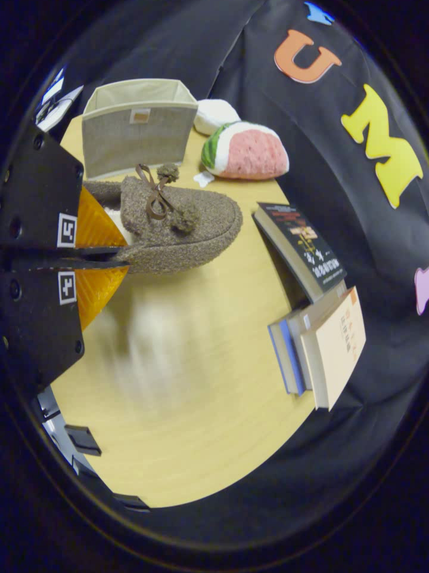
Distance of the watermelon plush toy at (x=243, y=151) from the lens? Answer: Looks like 355 millimetres.
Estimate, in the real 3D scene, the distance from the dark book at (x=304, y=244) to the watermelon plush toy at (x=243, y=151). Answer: I'd say 261 millimetres.
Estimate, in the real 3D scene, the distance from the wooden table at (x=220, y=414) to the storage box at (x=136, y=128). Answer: Straight line: 542 millimetres.
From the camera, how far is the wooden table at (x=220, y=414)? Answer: 282 millimetres, roughly.
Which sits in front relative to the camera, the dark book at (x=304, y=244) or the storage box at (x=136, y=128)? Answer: The nearer one is the storage box.
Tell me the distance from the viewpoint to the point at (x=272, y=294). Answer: 403 millimetres, roughly.
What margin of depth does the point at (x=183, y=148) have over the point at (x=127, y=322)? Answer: 79 millimetres, approximately.
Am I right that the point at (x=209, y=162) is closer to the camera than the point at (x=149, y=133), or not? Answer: Nope.
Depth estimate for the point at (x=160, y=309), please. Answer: 293 millimetres.
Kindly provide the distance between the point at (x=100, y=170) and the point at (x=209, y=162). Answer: Looks like 281 millimetres.
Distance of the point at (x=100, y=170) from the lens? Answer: Close to 278 millimetres.
